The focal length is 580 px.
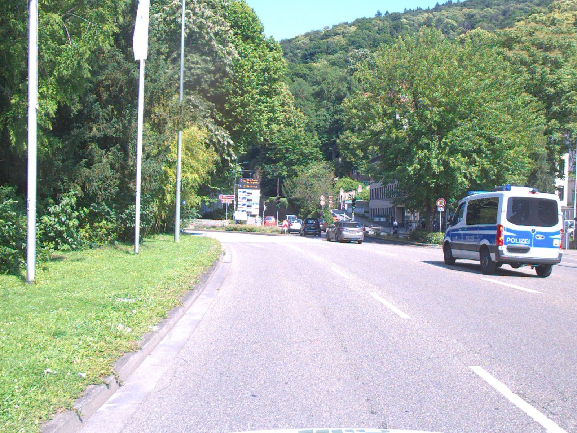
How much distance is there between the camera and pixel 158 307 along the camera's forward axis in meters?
8.83

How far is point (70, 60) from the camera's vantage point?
1210 cm

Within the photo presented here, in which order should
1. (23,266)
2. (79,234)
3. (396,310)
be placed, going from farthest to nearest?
(79,234), (23,266), (396,310)

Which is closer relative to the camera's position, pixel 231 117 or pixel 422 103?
pixel 422 103

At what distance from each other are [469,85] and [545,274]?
21.8 metres

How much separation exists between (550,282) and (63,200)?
50.2ft

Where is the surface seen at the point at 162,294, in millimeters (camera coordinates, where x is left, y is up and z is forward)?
(2138, -1260, 10025)

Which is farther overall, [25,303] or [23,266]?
[23,266]

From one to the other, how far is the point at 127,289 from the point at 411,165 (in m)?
30.1

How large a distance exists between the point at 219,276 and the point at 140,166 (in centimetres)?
557

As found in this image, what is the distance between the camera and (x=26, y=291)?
9.66 meters

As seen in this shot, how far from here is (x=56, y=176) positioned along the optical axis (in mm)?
14146

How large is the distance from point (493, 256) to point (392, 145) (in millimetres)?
28258

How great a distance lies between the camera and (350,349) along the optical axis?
22.3 feet

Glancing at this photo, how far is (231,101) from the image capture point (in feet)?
226

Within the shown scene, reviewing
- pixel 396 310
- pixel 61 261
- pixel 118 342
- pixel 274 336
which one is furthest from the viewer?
pixel 61 261

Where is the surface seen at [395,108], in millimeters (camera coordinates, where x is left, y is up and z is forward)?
(-7924, 7637, 42874)

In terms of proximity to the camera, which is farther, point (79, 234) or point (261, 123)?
point (261, 123)

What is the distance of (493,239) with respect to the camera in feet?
54.1

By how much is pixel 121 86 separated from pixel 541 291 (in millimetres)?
14083

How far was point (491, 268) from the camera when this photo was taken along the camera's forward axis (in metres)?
16.7

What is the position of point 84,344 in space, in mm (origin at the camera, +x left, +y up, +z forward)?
(2089, -1242, 6065)

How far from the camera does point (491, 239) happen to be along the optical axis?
16.6m
